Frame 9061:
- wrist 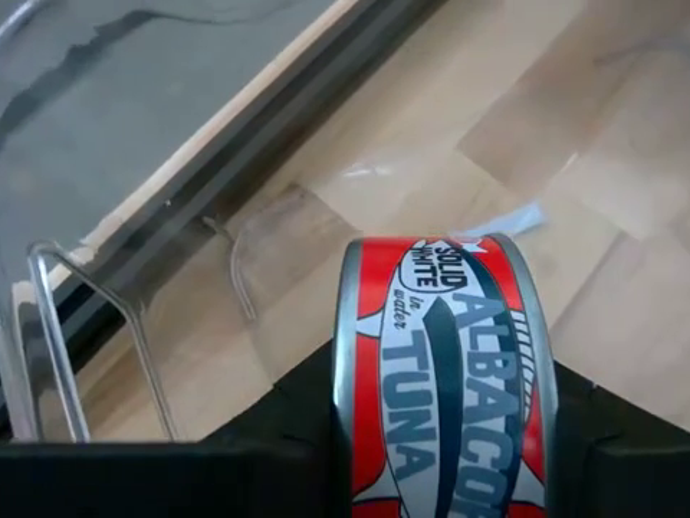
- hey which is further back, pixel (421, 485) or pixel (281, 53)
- Pixel (281, 53)
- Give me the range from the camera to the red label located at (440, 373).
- 2.7 inches
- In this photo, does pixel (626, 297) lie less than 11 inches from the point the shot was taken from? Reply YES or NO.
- YES
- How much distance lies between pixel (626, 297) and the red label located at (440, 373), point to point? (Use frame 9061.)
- 5.3 inches
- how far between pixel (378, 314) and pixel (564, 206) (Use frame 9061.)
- 5.4 inches
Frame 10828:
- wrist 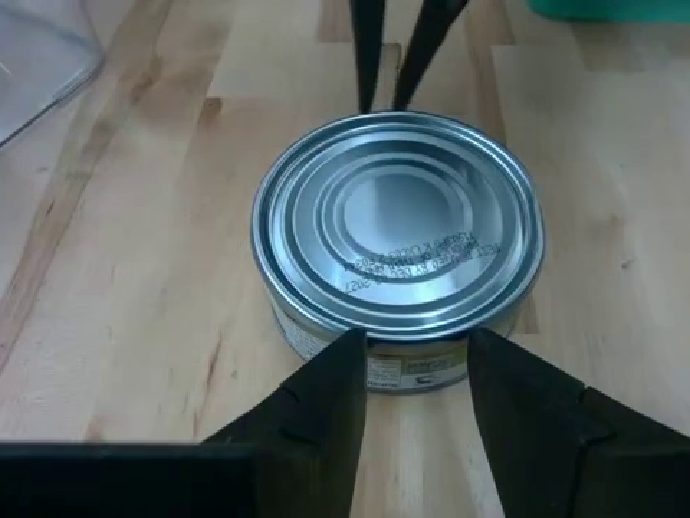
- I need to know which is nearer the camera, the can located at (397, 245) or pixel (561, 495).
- Pixel (561, 495)
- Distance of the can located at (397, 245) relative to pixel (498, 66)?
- 5.6 inches
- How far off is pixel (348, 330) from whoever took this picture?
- 4.2 inches
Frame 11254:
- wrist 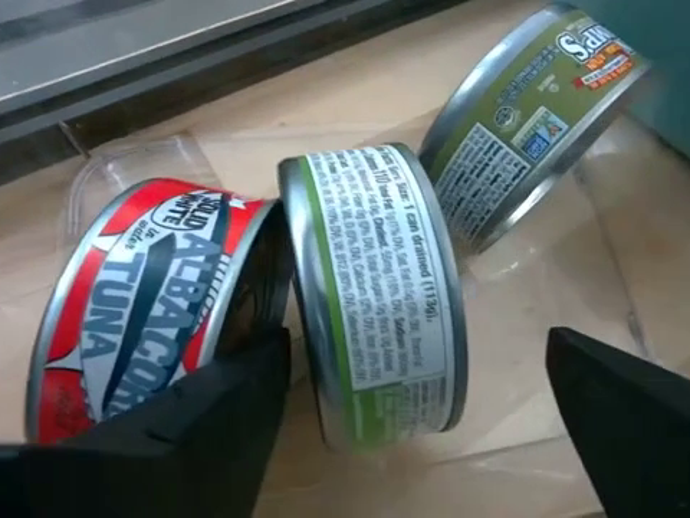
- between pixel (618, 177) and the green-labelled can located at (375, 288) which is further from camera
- Pixel (618, 177)
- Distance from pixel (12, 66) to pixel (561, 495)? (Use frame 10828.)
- 11.2 inches
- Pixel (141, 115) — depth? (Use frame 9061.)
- 8.3 inches
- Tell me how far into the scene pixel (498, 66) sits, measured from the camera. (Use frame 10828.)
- 8.5 inches
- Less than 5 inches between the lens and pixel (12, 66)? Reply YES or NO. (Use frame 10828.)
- NO
